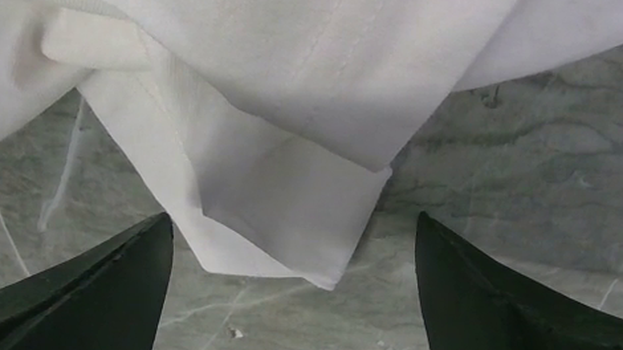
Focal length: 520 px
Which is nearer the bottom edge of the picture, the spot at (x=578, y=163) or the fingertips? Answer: The fingertips are closer to the bottom edge than the spot at (x=578, y=163).
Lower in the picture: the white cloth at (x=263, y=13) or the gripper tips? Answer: The gripper tips are lower in the picture.
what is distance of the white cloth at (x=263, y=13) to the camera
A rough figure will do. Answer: The camera is 8 centimeters from the white cloth at (x=263, y=13).
